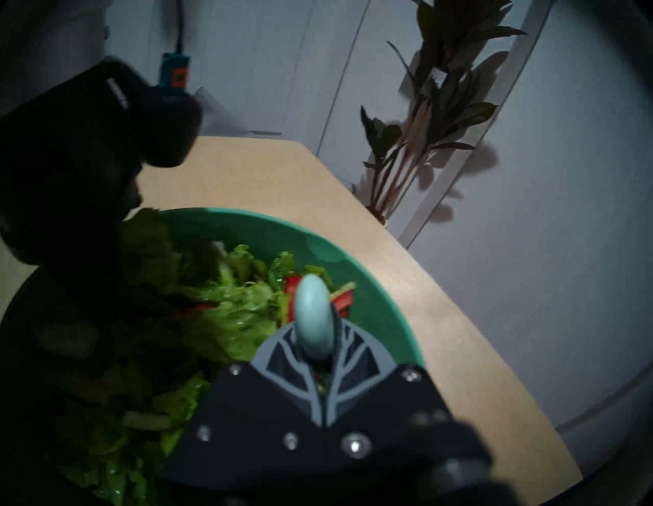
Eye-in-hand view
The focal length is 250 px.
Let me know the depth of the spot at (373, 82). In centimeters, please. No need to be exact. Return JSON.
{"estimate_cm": 165}

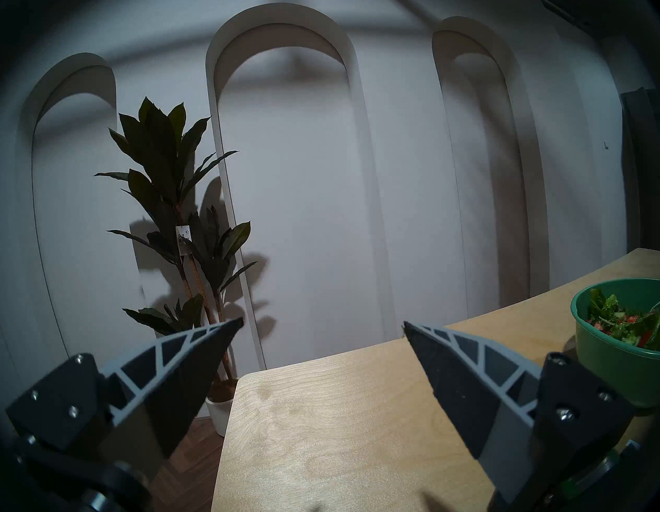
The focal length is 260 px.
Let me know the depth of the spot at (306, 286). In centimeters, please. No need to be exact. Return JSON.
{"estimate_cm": 154}

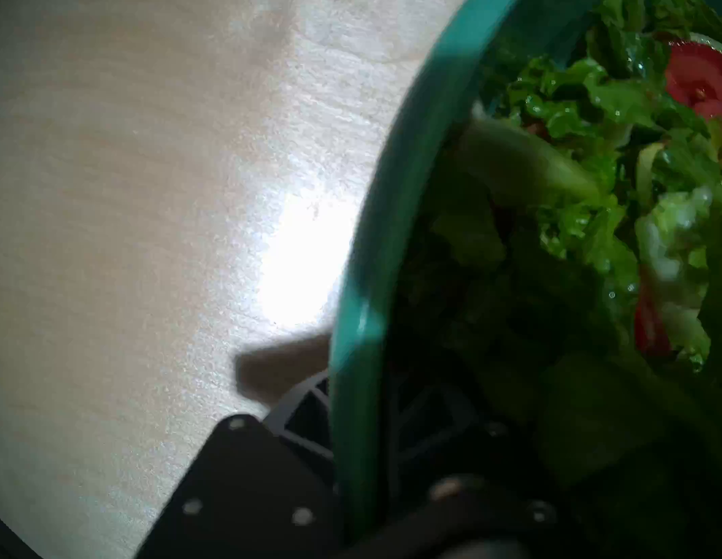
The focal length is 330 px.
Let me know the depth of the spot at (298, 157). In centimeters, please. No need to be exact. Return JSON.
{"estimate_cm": 12}

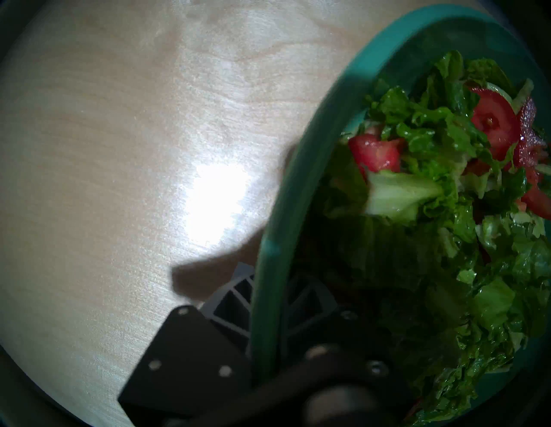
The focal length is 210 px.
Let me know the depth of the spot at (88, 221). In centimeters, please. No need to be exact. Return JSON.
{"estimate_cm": 12}

